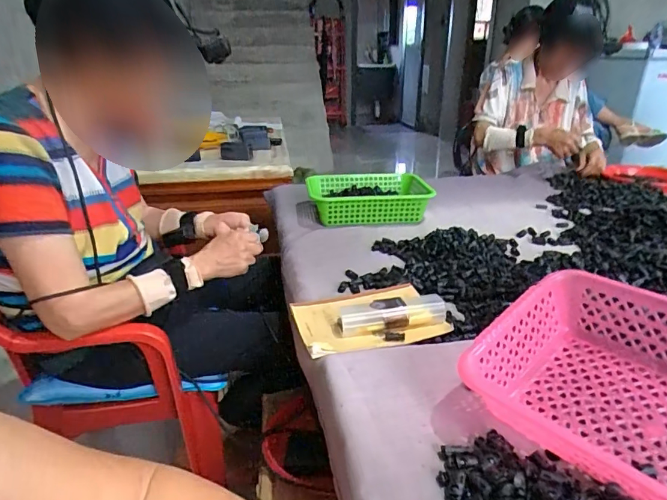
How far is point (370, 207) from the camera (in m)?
1.098
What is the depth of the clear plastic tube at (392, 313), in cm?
66.1
